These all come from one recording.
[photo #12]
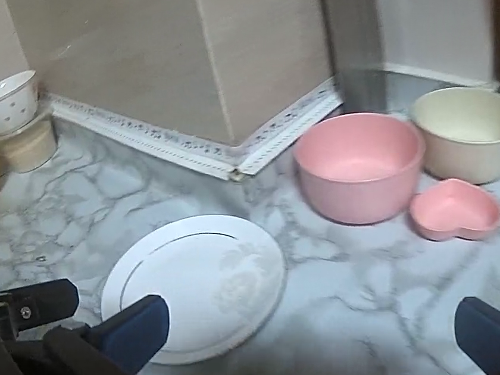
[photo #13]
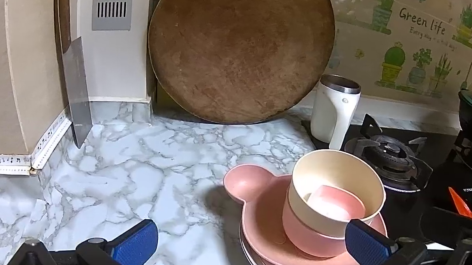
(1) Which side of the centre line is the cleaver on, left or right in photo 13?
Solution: Left.
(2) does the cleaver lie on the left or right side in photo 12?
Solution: Right.
